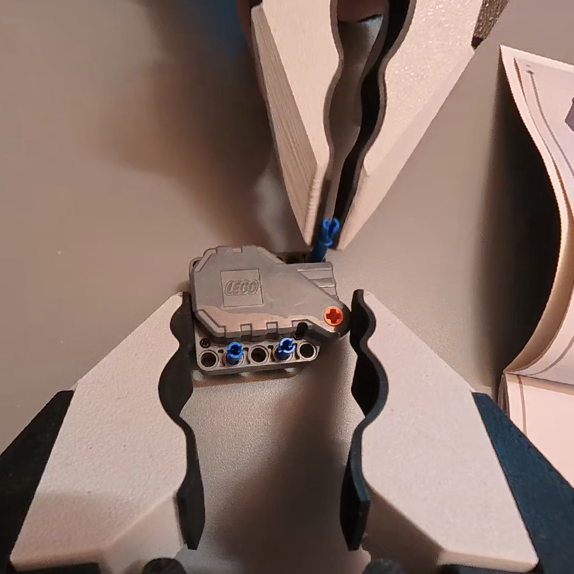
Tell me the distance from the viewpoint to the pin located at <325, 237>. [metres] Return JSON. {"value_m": 0.136}
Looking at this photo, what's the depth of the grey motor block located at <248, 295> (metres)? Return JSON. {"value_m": 0.134}
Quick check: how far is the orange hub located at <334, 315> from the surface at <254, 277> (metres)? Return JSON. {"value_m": 0.028}
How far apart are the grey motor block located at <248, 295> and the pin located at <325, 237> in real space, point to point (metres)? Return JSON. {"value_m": 0.030}
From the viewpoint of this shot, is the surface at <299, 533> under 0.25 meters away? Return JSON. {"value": true}
